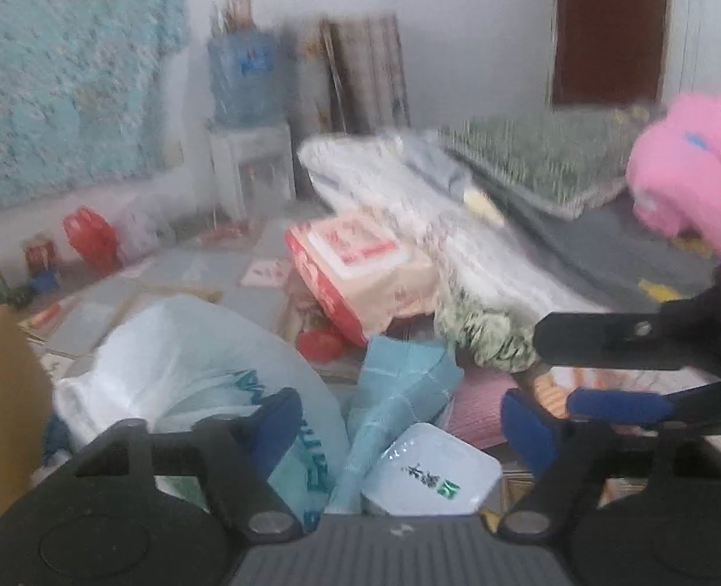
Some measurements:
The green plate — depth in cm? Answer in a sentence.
I can't see the green plate here.
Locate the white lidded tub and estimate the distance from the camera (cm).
(431,470), 22.5 centimeters
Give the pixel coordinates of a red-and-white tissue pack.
(361,264)
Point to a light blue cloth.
(396,386)
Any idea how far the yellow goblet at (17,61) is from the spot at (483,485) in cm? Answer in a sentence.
I don't see the yellow goblet anywhere in the frame.
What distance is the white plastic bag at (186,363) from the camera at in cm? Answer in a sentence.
I'd estimate 23.7 centimeters.
